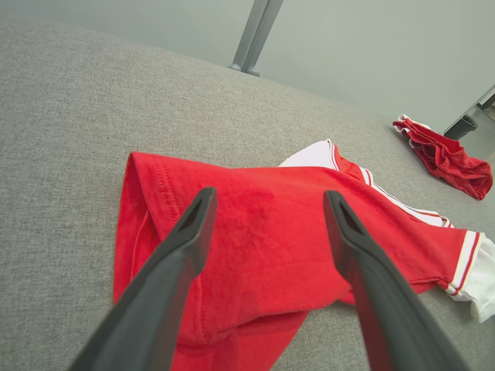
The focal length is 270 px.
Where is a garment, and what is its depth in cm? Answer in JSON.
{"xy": [270, 278], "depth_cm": 15.2}
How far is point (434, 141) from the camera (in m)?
0.432
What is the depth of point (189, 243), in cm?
7.6
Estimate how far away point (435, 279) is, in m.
0.245
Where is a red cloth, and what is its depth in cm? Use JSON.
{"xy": [465, 171], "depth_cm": 43.5}
